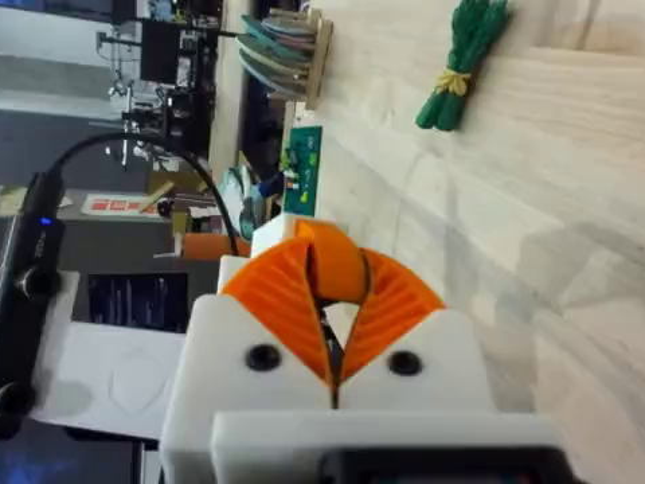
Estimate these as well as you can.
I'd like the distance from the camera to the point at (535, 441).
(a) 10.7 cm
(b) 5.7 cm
a
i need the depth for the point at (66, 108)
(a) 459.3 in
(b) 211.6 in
b
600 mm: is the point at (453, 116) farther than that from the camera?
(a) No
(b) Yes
a
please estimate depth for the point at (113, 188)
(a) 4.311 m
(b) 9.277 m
a
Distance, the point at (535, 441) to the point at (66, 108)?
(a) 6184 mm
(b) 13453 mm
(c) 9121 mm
a
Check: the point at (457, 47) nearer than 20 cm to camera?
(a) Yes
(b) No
b
